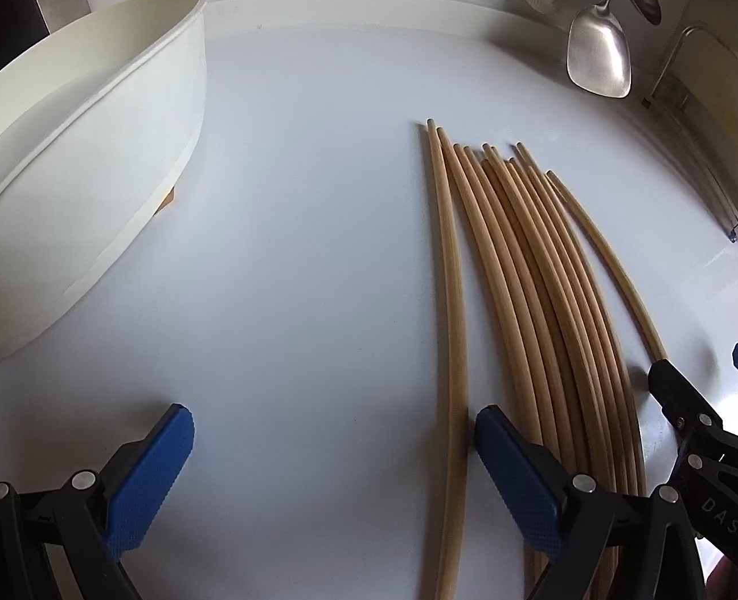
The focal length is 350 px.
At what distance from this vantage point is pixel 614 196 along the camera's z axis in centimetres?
18.4

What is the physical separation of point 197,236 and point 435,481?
0.137 meters

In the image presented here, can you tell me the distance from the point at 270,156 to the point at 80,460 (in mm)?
168

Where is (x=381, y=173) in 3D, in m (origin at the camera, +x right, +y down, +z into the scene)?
(0.007, -0.062, 0.164)

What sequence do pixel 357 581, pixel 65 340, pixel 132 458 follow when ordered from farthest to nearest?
pixel 65 340
pixel 357 581
pixel 132 458

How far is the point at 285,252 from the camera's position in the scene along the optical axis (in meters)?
0.139

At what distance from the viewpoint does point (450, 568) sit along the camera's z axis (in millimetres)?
90

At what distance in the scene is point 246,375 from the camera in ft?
0.379

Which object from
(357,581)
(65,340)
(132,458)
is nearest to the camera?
(132,458)

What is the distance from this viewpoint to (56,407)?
9.7 cm

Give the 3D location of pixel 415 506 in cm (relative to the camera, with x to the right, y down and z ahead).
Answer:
(1.7, 6.8, 10.1)

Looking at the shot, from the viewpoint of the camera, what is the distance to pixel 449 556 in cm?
9.2

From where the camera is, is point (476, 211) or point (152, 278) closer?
point (152, 278)

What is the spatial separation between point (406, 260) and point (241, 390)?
3.20 inches

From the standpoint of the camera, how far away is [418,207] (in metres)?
0.156

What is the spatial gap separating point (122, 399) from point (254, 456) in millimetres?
57

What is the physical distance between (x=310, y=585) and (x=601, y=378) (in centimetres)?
13.7

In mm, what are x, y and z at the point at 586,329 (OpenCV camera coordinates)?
(97, 12, 133)

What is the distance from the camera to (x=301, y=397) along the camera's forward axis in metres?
0.114

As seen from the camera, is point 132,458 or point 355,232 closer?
point 132,458

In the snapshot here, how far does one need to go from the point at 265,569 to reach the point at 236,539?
0.014 m

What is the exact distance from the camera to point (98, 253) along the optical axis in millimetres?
105
